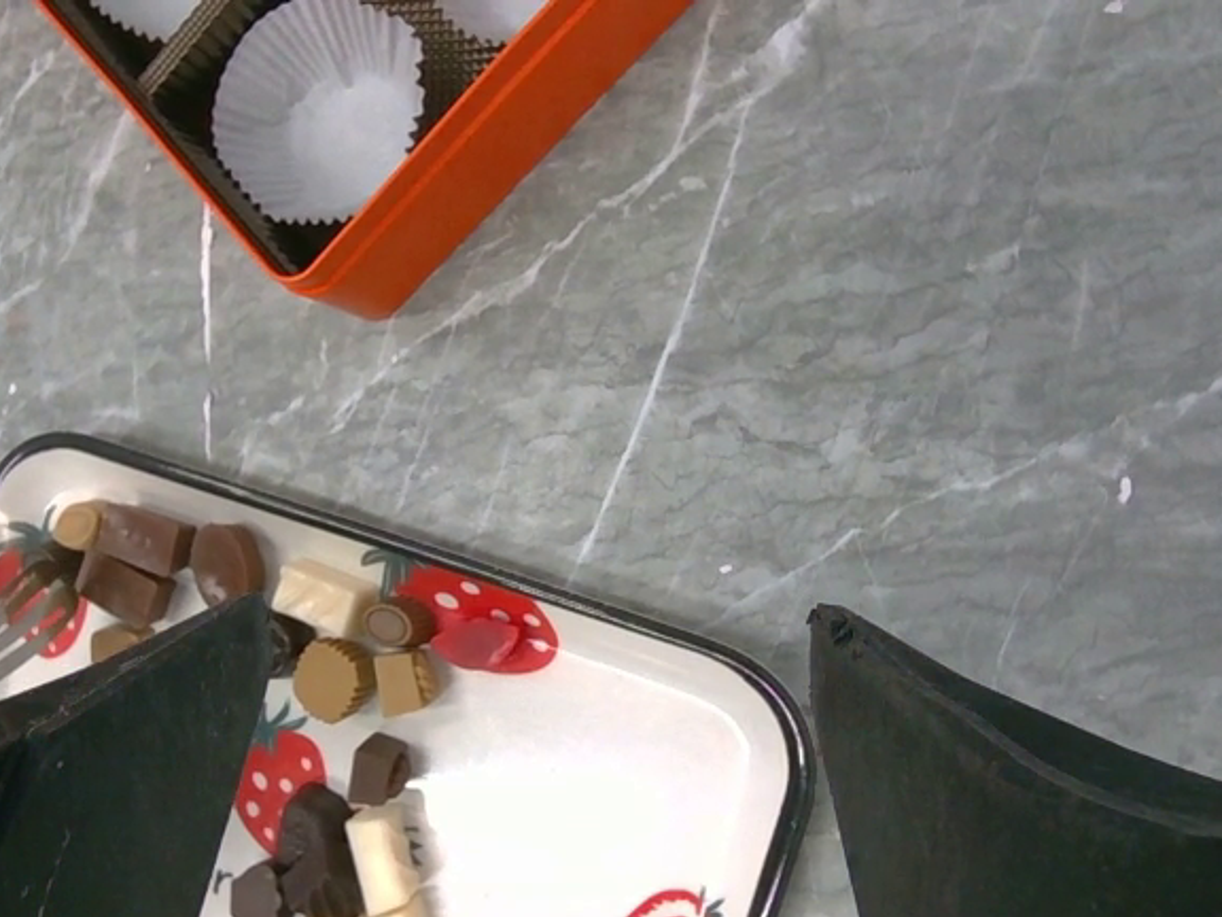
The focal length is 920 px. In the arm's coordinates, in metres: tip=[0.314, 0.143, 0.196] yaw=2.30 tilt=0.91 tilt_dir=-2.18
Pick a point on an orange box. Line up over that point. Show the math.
Orange box: at (559, 64)
Going straight down, the gripper lands at: (700, 562)
Gap right in the image ≈ -0.039 m
Gap up in the image ≈ 0.164 m
Image right, in the arm's axes = (cos(yaw), sin(yaw)) = (cos(2.30), sin(2.30)) = (-0.666, 0.746)
Image up, in the arm's axes = (-sin(yaw), cos(yaw)) = (-0.746, -0.666)
Move = gap right × image right + gap up × image up = -0.039 × (-0.666, 0.746) + 0.164 × (-0.746, -0.666) = (-0.096, -0.138) m
New position = tip + move = (0.314, 0.143) + (-0.096, -0.138) = (0.218, 0.005) m
Length of the move = √((-0.096)² + (-0.138)²) = 0.168 m
Already lined up (within 0.02 m)? 0.168 ≥ 0.02, so no
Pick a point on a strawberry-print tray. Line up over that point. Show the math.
Strawberry-print tray: at (607, 794)
Going straight down, the gripper lands at: (700, 562)
Gap right in the image ≈ -0.033 m
Gap up in the image ≈ -0.085 m
Image right, in the arm's axes = (cos(yaw), sin(yaw)) = (cos(2.30), sin(2.30)) = (-0.666, 0.746)
Image up, in the arm's axes = (-sin(yaw), cos(yaw)) = (-0.746, -0.666)
Move = gap right × image right + gap up × image up = -0.033 × (-0.666, 0.746) + (-0.085) × (-0.746, -0.666) = (0.085, 0.032) m
New position = tip + move = (0.314, 0.143) + (0.085, 0.032) = (0.399, 0.175) m
Length of the move = √(0.085² + 0.032²) = 0.091 m
Already lined up (within 0.02 m)? 0.091 ≥ 0.02, so no
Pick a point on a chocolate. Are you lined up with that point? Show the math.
Chocolate: at (115, 584)
Going straight down, the gripper lands at: (700, 562)
Gap right in the image ≈ -0.233 m
Gap up in the image ≈ -0.012 m
Image right, in the arm's axes = (cos(yaw), sin(yaw)) = (cos(2.30), sin(2.30)) = (-0.666, 0.746)
Image up, in the arm's axes = (-sin(yaw), cos(yaw)) = (-0.746, -0.666)
Move = gap right × image right + gap up × image up = -0.233 × (-0.666, 0.746) + (-0.012) × (-0.746, -0.666) = (0.164, -0.166) m
New position = tip + move = (0.314, 0.143) + (0.164, -0.166) = (0.478, -0.023) m
Length of the move = √(0.164² + (-0.166)²) = 0.233 m
Lined up (within 0.02 m)? 0.233 ≥ 0.02, so no
